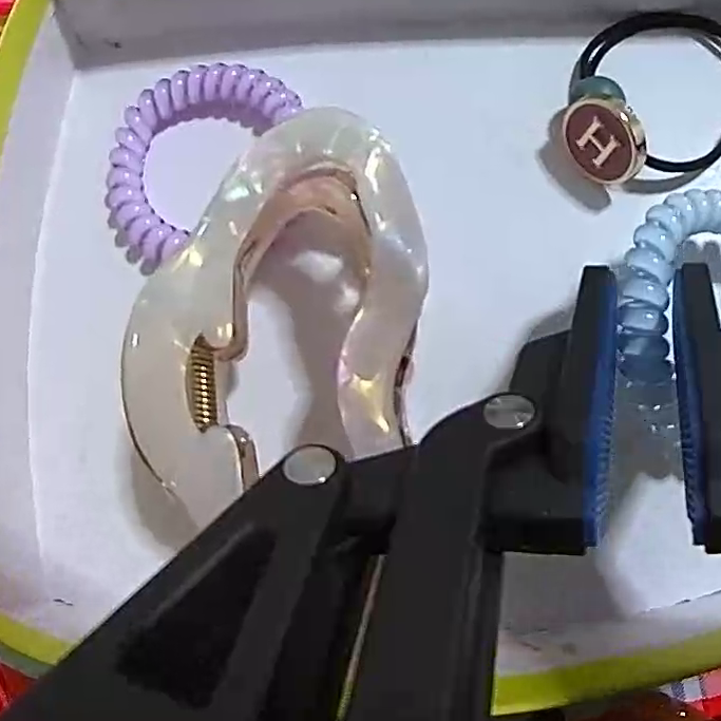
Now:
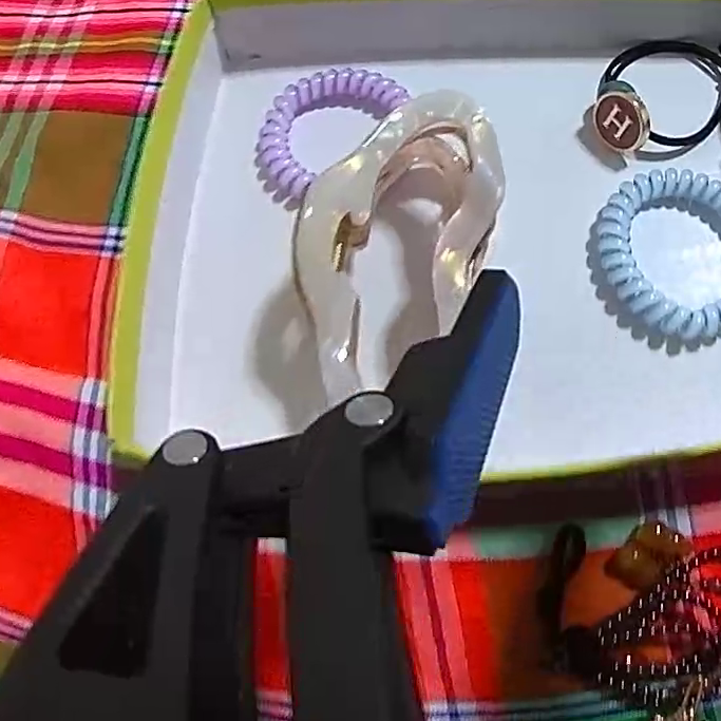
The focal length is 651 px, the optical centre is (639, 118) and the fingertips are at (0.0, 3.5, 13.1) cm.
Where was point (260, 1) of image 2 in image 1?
out of view
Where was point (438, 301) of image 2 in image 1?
[349, 432]
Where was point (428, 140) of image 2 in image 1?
[310, 185]
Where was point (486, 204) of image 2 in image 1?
[402, 295]
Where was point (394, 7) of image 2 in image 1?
out of view
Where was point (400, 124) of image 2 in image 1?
[255, 174]
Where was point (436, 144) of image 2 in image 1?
[322, 189]
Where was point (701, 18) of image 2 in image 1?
out of view
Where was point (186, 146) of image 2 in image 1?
[17, 178]
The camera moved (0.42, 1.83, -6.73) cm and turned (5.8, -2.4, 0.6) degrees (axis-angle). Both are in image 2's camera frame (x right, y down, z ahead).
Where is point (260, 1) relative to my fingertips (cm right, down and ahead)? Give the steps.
Match in image 1: out of view, so can't triangulate
Estimated depth ≈ 19.2 cm
Right of the camera ≈ -12.9 cm
Down from the camera ≈ -4.0 cm
From the fingertips = (right, down, depth) - fingertips = (-12.9, -4.0, 19.2) - (0.0, 3.5, 13.1) = (-12.9, -7.5, 6.1) cm
Would closing now pinch that exact spot? no
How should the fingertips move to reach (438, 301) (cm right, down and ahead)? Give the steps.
Match in image 1: (349, 432)
Lens distortion: too large to triangulate
Estimated depth ≈ 14.2 cm
Right of the camera ≈ -4.7 cm
Down from the camera ≈ 4.3 cm
From the fingertips = (right, down, depth) - fingertips = (-4.7, 4.3, 14.2) - (0.0, 3.5, 13.1) = (-4.7, 0.8, 1.1) cm
Would closing now pinch that exact spot? maybe
